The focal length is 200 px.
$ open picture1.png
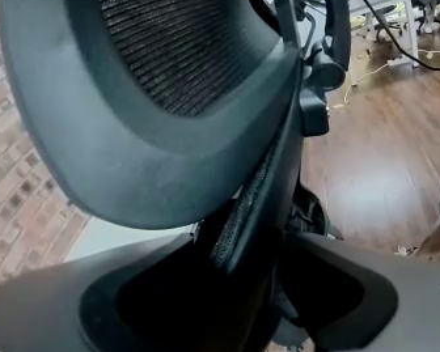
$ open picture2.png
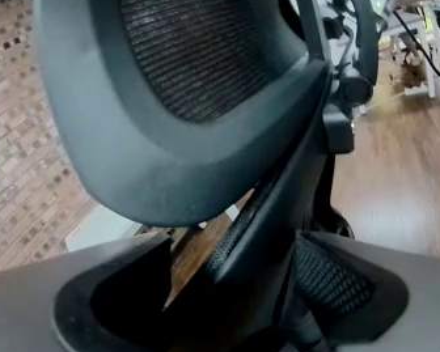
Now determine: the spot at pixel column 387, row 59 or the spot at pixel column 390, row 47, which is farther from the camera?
The spot at pixel column 387, row 59 sits farther back.
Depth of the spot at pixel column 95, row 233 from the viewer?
The camera is 0.91 metres from the spot at pixel column 95, row 233.
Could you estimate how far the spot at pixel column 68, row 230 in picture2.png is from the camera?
The spot at pixel column 68, row 230 in picture2.png sits about 1.06 metres away.
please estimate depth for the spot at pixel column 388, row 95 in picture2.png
1.50 metres or so.
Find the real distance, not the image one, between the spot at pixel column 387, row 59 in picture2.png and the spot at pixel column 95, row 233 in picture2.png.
My estimate is 3.74 metres.
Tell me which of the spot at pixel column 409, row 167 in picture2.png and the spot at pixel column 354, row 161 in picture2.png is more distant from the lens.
The spot at pixel column 354, row 161 in picture2.png is more distant.
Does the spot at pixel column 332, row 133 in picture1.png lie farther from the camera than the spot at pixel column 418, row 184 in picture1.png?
Yes
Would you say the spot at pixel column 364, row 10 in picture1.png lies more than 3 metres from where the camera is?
No
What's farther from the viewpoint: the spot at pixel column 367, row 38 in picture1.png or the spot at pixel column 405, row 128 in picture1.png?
The spot at pixel column 367, row 38 in picture1.png is the more distant one.
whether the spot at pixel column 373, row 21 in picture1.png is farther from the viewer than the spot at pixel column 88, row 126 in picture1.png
Yes
